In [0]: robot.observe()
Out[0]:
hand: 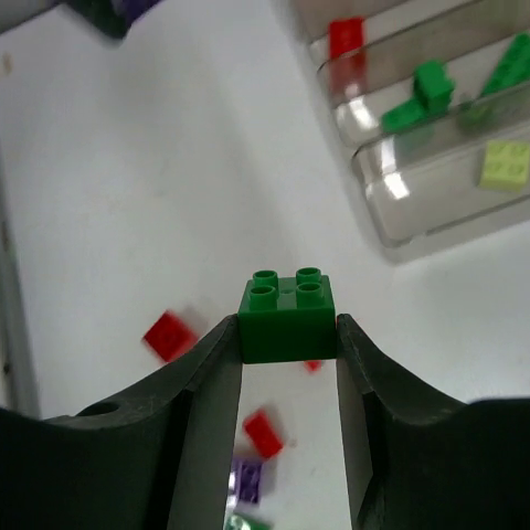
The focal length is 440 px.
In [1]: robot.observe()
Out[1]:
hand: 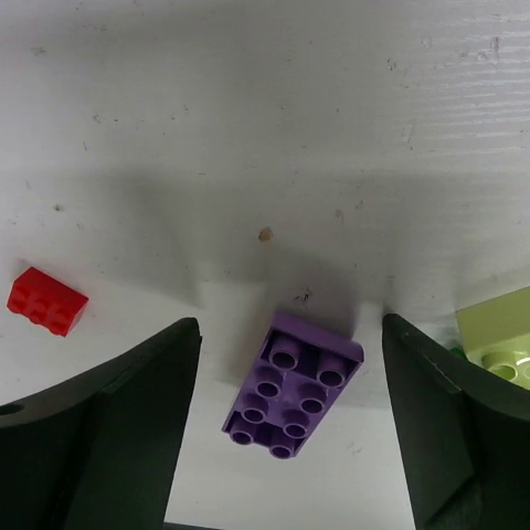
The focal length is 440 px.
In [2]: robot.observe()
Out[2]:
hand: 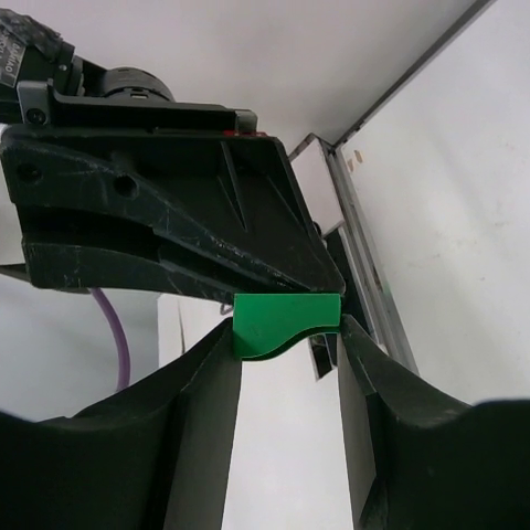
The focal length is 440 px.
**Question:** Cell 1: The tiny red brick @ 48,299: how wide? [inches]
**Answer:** 1.0 inches

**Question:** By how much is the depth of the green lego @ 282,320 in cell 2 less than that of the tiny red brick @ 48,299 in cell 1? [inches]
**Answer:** 1.1 inches

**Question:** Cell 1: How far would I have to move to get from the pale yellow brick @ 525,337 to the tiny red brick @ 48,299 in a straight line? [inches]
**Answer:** 6.3 inches

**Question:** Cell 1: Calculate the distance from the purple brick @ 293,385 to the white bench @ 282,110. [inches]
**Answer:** 3.5 inches

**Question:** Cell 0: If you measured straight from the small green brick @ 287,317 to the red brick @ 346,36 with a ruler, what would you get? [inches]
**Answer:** 12.9 inches

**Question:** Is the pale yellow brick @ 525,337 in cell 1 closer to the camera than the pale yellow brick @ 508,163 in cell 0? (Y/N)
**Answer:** Y

